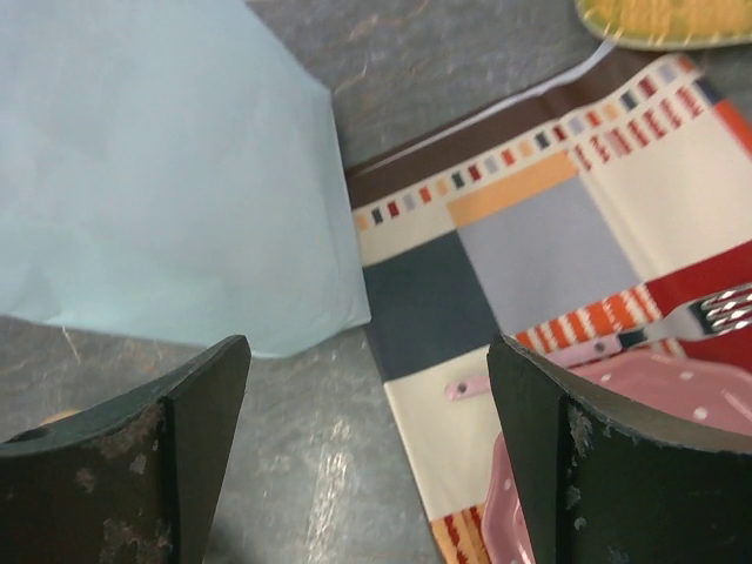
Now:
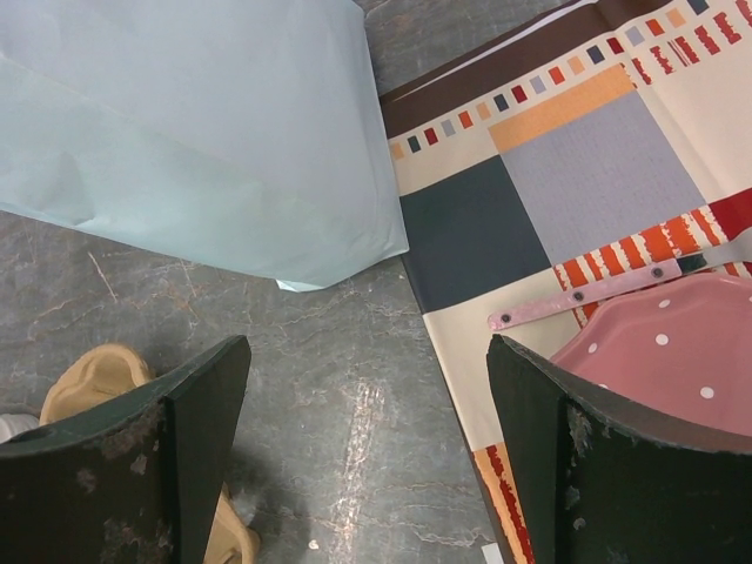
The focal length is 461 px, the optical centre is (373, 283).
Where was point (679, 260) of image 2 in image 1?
[619, 335]
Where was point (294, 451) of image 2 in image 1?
[256, 520]
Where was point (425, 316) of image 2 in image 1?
[386, 384]
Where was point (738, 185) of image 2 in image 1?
[669, 266]
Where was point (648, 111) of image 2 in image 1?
[589, 194]
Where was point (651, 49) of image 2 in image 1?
[590, 139]
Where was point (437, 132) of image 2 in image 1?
[399, 205]
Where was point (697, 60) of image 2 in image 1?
[630, 151]
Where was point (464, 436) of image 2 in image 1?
[422, 505]
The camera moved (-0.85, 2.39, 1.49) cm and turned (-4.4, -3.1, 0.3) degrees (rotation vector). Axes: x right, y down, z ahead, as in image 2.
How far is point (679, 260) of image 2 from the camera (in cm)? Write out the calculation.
In image 1: (619, 335)
Lens distortion: small
Without the rotation = (619, 335) rotated by (4.4, 3.1, -0.3) degrees = (651, 299)
Shift in y = 299 − 260 = 39 px
Pixels from centre = 299 − 283 = 16 px
Depth = (focal length × move down − pixels from centre × move ahead) ÷ shift = (461 × 2.39 − 16 × 1.49) ÷ 39 = (1101.79 − 23.84) ÷ 39 = 1077.95 ÷ 39 = 27.6 cm
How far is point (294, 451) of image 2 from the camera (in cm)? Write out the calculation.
In image 1: (256, 520)
Lens distortion: small
Without the rotation = (256, 520) rotated by (4.4, 3.1, -0.3) degrees = (287, 475)
Shift in y = 475 − 451 = 24 px
Pixels from centre = 475 − 283 = 192 px
Depth = (focal length × move down − pixels from centre × move ahead) ÷ shift = (461 × 2.39 − 192 × 1.49) ÷ 24 = (1101.79 − 286.08) ÷ 24 = 815.71 ÷ 24 = 34.0 cm
